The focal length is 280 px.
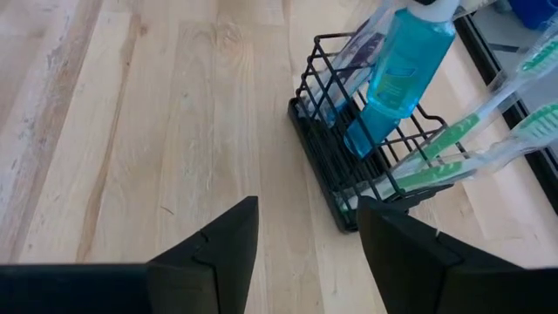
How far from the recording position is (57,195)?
0.235m

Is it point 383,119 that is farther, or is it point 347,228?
point 347,228

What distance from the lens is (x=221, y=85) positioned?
0.323 metres

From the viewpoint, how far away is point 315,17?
415 millimetres

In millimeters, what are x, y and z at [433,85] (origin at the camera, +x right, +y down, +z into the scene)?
(217, -103, 394)

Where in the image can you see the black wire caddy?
(349, 166)

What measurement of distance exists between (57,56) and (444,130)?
0.386 m

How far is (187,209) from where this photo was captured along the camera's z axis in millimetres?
251

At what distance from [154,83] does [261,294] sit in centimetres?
24.2

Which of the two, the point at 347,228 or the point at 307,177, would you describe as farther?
the point at 307,177

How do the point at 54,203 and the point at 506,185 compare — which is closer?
the point at 54,203

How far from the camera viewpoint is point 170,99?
30.1 centimetres

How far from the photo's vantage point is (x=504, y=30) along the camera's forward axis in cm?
212.6

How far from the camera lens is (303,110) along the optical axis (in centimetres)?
29.0

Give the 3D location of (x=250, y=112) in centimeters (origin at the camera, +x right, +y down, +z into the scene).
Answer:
(-3.3, -5.1, 31.4)

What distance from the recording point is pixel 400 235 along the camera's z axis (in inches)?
2.88

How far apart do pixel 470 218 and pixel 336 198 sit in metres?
0.160

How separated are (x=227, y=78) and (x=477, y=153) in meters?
0.261
